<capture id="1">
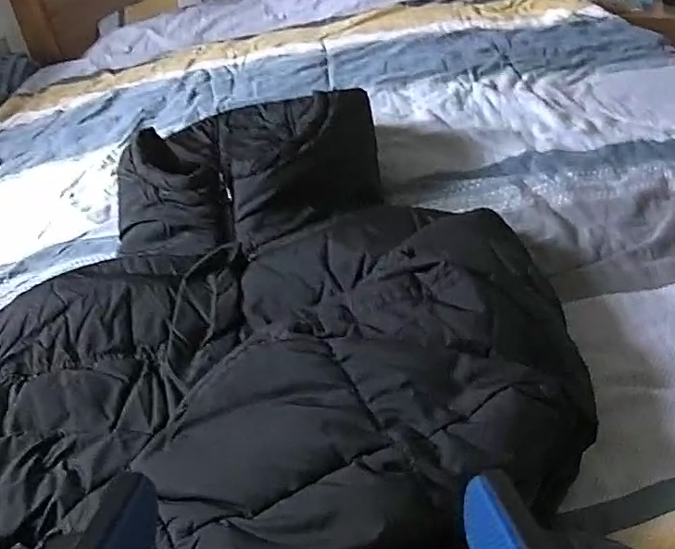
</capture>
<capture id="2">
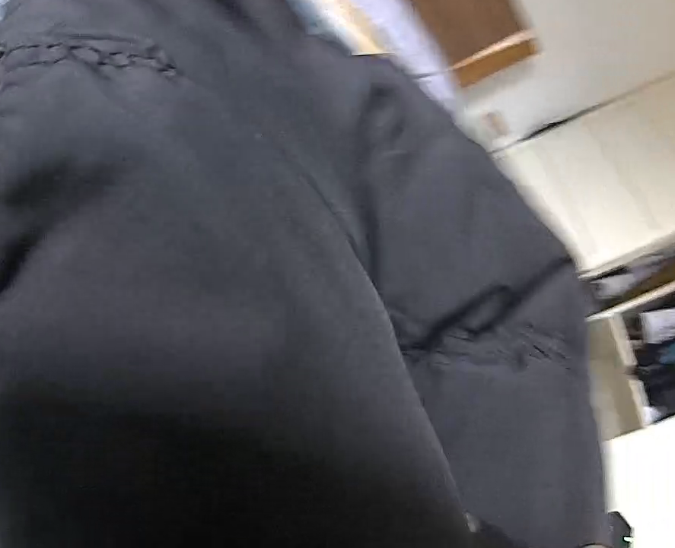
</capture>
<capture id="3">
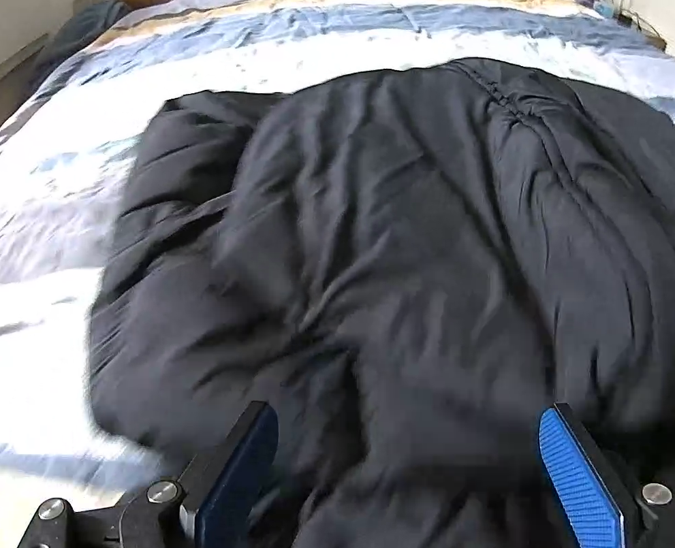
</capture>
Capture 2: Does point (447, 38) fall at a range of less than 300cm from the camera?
Yep
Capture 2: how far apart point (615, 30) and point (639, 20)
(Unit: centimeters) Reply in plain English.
I'd say 13.9cm.
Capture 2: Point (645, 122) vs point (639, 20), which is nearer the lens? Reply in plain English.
Point (639, 20) is closer.
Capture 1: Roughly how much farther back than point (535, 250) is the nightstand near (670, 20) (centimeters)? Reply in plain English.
My estimate is 93.0cm.
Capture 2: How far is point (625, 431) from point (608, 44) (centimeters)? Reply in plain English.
Close to 160.5cm.
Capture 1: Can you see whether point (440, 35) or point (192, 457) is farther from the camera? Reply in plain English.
The more distant is point (440, 35).
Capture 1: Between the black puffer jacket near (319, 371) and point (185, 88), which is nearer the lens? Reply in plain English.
The closer one is the black puffer jacket near (319, 371).
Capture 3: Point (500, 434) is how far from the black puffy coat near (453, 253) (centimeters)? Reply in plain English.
Roughly 7.1cm in a straight line.
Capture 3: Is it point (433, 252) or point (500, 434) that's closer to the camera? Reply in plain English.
It looks like point (500, 434) is nearer.
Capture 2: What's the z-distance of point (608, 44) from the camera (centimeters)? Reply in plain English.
Looks like 162.6cm.
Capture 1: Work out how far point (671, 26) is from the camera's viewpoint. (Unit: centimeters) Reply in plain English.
It's roughly 143.5cm from the lens.
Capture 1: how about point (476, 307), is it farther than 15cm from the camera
Yep
